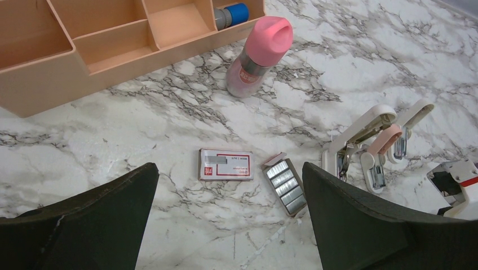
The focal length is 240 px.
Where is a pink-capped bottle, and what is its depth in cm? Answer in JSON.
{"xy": [271, 36], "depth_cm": 22.7}
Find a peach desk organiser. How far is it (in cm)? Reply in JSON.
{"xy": [57, 40], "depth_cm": 26.6}
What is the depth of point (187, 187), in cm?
30.0
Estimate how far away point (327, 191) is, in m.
0.11
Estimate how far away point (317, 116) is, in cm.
38.6
